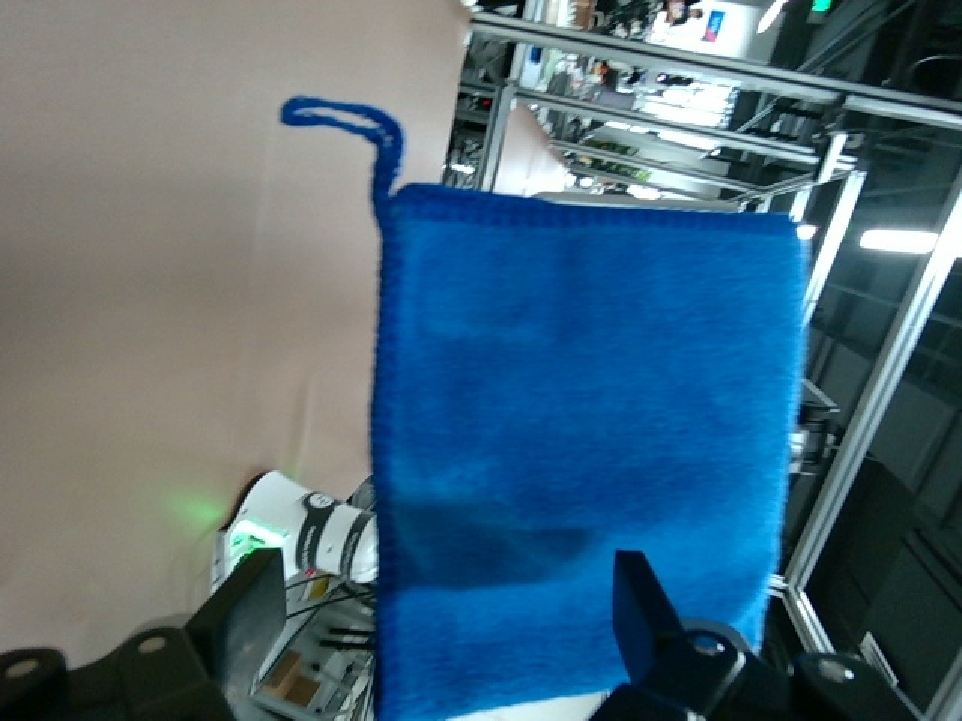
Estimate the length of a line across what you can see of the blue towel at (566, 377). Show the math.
True size ≈ 12.9 cm
Opposite edges: (374, 408), (800, 340)
Size in the image = √((800 − 374)² + (408 − 340)²) = 431 px
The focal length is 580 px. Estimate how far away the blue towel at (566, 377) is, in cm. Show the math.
Distance = focal length × true size ÷ size in the image = 580 × 12.9 ÷ 431 = 17.4 cm
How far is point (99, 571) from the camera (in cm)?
66.4
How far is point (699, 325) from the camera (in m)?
0.170
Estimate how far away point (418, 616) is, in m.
0.157
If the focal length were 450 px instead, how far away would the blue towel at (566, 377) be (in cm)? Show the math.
Distance = focal length × true size ÷ size in the image = 450 × 12.9 ÷ 431 = 13.5 cm
